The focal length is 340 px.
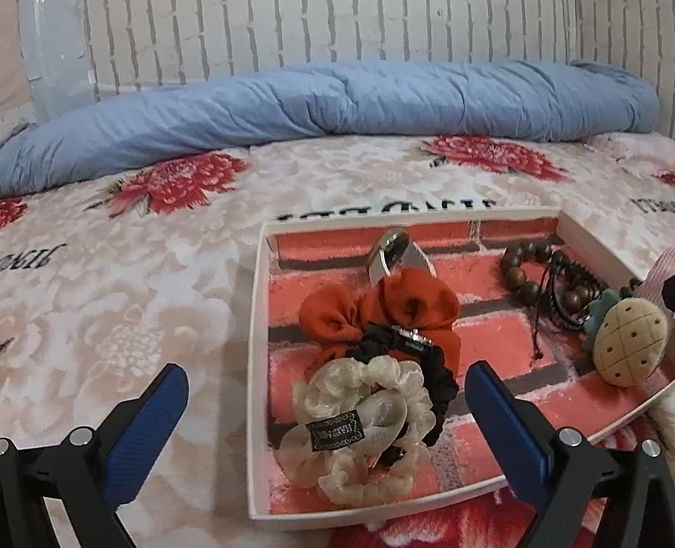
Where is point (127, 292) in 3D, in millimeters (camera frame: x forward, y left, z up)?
(269, 193, -17)

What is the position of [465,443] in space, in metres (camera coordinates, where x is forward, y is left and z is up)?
(0.159, -0.071, -0.092)

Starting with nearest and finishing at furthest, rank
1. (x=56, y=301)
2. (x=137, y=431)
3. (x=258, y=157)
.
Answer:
(x=137, y=431) → (x=56, y=301) → (x=258, y=157)

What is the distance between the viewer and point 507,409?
0.080 meters

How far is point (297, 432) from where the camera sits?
0.156 metres

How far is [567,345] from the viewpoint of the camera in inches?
8.17

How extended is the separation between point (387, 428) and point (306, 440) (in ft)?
0.135

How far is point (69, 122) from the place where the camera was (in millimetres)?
569

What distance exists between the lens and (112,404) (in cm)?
17.4

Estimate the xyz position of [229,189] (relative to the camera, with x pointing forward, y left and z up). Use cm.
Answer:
(45.6, 15.3, 12.1)

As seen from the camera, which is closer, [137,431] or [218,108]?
[137,431]

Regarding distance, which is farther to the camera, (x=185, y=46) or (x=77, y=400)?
(x=185, y=46)

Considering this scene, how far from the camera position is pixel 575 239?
304 millimetres

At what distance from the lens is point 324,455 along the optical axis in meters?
0.140

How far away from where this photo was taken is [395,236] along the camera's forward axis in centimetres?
25.5

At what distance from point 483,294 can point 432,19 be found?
1.055 meters

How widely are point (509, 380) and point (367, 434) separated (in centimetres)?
10.9

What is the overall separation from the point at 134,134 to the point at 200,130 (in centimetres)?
14.8

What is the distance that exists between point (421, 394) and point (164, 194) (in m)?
0.465

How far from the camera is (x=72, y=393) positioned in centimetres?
17.6

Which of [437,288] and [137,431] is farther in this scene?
[437,288]

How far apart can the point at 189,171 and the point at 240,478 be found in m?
0.517

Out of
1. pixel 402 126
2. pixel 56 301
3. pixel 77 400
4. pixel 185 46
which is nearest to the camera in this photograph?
pixel 77 400
